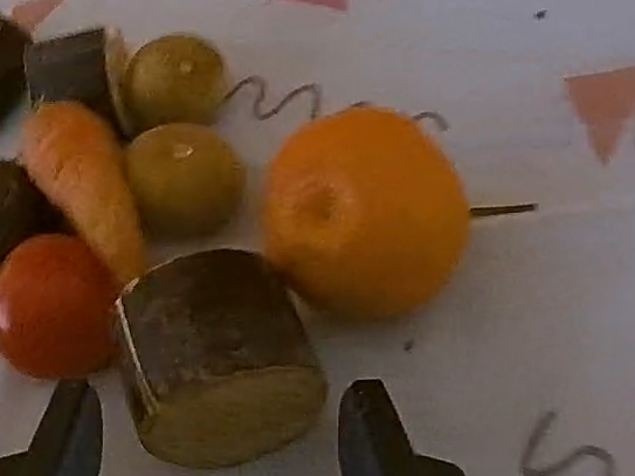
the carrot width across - 0.7 in
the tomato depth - 5.6 in
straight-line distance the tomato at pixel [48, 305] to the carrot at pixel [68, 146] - 1.5 in
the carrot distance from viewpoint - 6.3 in
